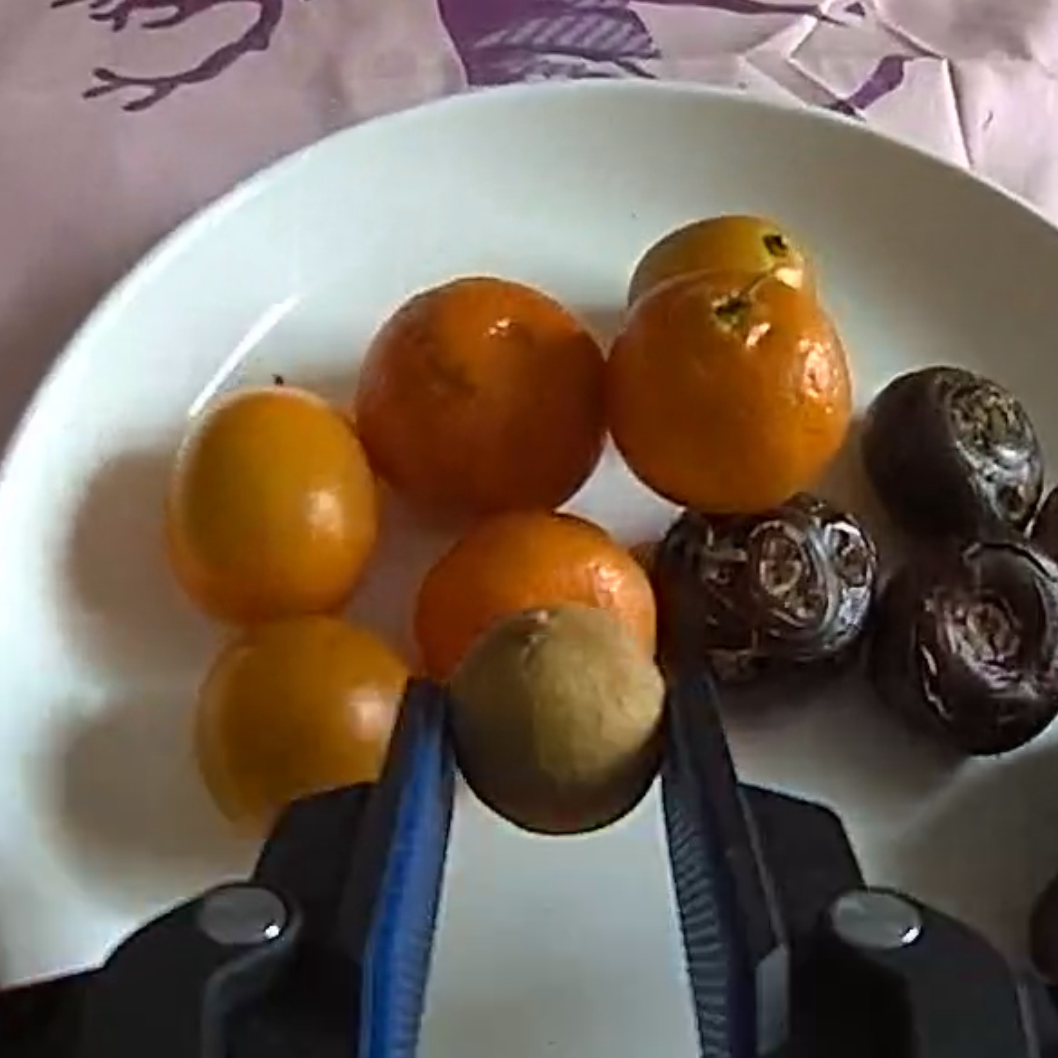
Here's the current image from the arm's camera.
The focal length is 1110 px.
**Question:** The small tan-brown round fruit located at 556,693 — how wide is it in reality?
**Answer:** 2.2 centimeters

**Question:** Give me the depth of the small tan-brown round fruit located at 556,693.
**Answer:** 11.0 centimeters

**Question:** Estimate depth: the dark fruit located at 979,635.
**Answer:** 18.1 centimeters

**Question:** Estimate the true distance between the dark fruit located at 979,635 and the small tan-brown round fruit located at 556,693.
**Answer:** 10.2 centimeters

